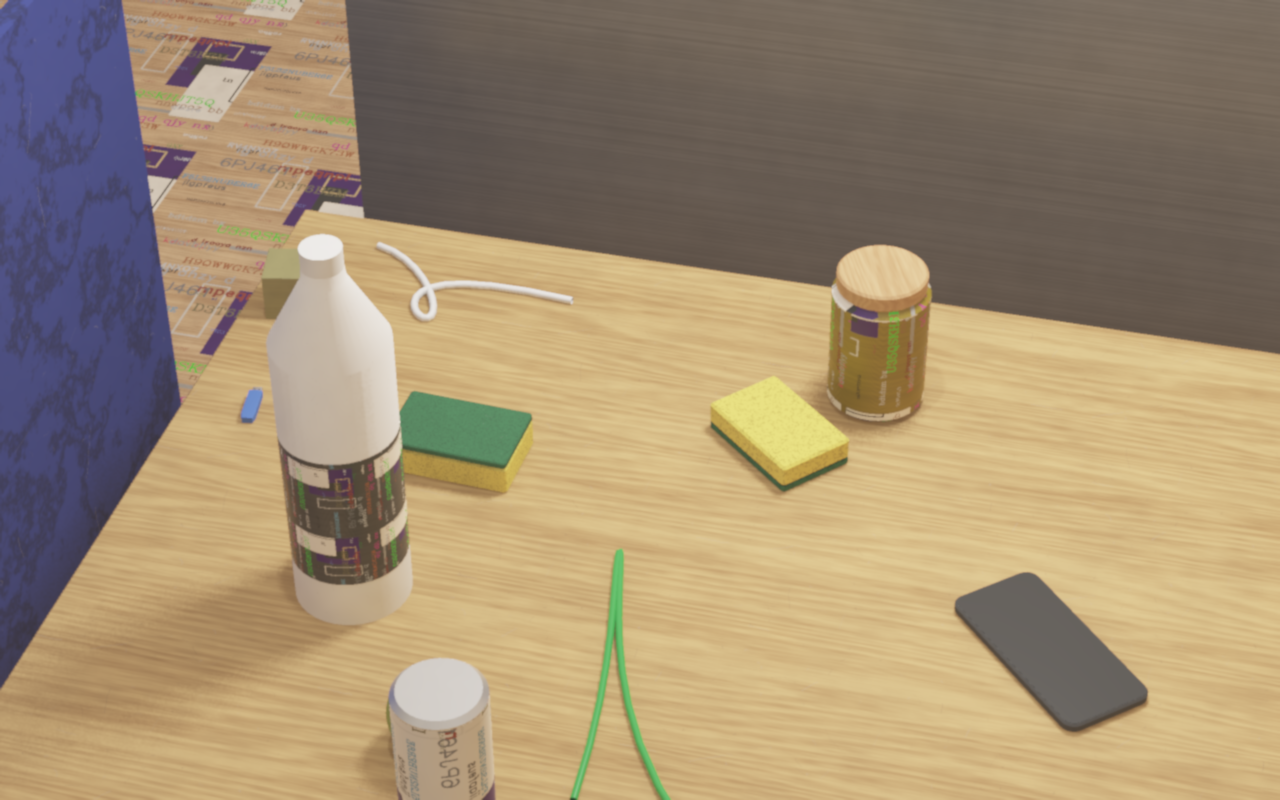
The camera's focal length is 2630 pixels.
### Next, the distance between the phone at (1051, 651) and the sponge at (463, 440).
~0.49 meters.

### For this image, determine the depth of pixel (749, 424).
~2.09 meters.

### I want to know how far the sponge at (463, 440) is from the camera.
~2.06 meters.

### What distance is the phone at (1051, 651) from the camera at?
~1.91 meters.

### Can you measure pixel (877, 388) to pixel (394, 384)?
~0.44 meters.

### does pixel (877, 388) sit closer to the lens than pixel (822, 272) does
Yes.

### Taking 4 meters as the threshold, is pixel (394, 384) beyond it from the camera?
No.

### How far off is pixel (926, 332) from whoever took this picture?
~2.09 meters.

